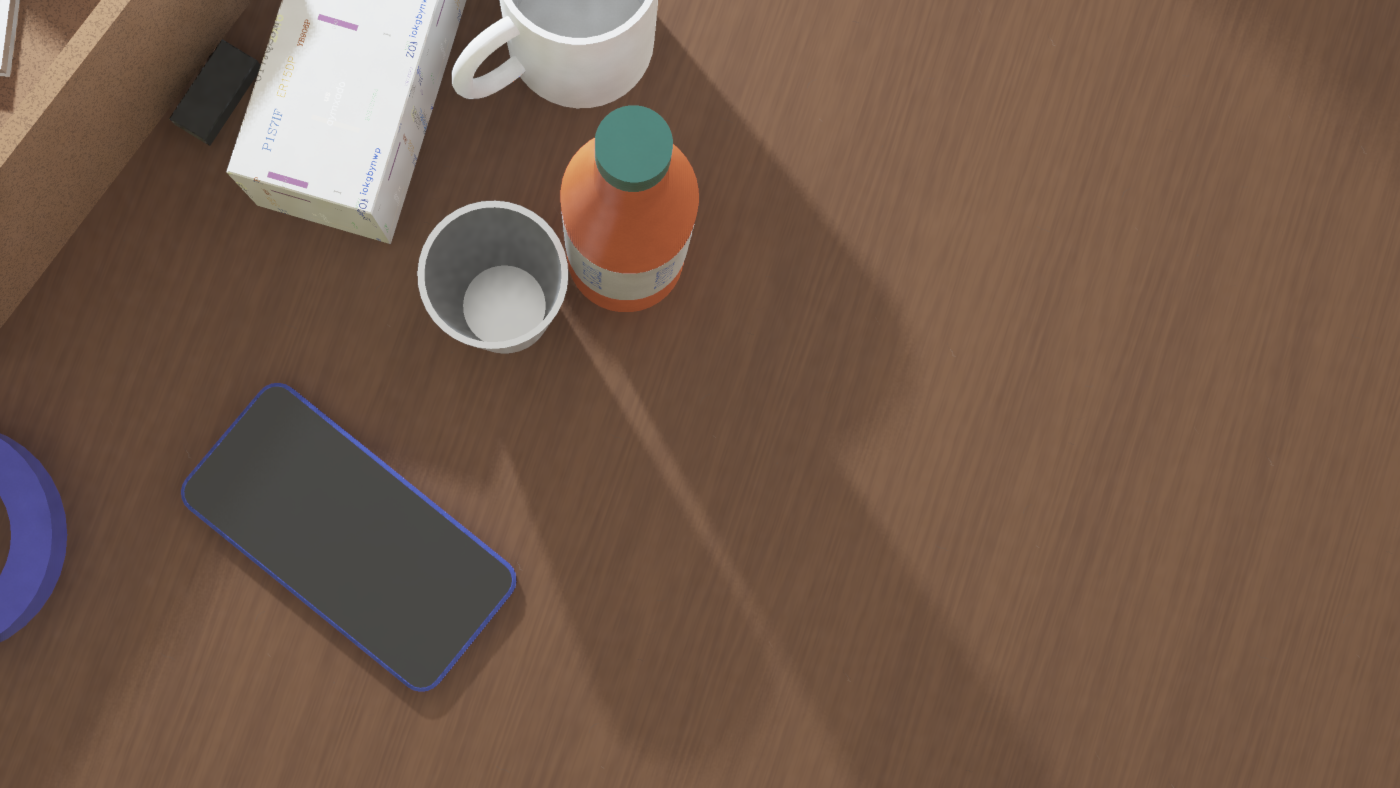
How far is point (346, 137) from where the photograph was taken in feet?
2.68

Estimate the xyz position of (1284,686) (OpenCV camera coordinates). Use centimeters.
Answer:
(29.8, 14.9, 89.2)

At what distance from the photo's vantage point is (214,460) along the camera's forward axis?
0.86 meters

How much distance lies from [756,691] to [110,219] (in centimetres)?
40.3

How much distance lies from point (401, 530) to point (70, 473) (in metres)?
0.17

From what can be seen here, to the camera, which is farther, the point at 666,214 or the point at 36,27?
the point at 36,27

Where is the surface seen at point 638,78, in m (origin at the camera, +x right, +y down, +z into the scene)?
(-0.032, -0.162, 0.900)

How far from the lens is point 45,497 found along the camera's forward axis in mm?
844

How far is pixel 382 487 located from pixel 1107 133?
0.42 metres

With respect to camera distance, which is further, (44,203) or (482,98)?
(482,98)

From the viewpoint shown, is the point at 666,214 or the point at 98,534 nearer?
the point at 666,214

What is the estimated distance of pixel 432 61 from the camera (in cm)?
85.8

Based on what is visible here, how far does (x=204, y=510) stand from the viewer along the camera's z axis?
863mm

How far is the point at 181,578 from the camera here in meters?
0.87

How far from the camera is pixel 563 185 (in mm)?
755

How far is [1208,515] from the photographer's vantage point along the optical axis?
2.949 feet

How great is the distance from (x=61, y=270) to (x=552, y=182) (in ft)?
0.82
